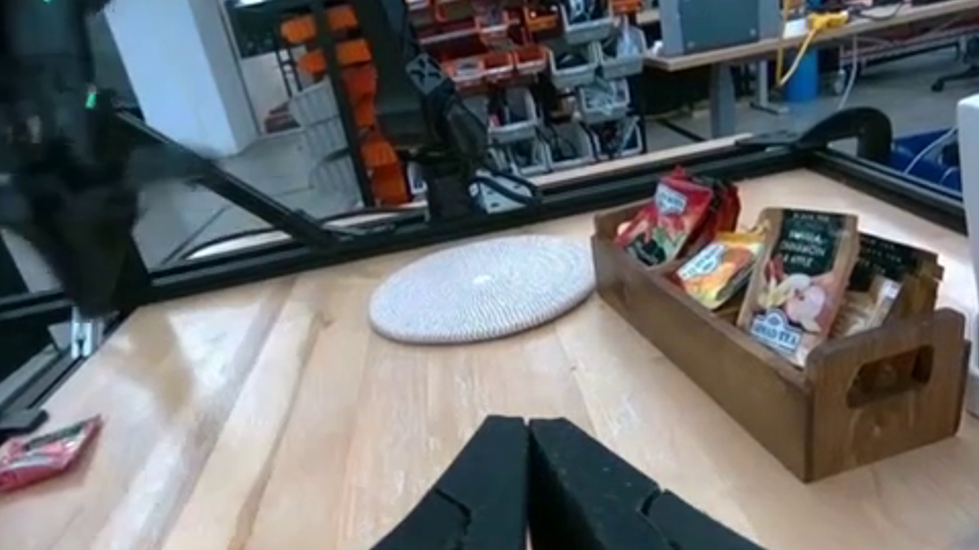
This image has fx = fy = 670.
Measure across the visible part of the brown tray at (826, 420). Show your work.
True span ≈ 22.4 cm
Edges: (611, 306), (960, 422)
Span in the image = √((960 − 611)² + (422 − 306)²) = 368 px
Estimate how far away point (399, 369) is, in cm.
47.4
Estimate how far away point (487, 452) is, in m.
0.087
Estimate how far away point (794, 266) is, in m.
0.312
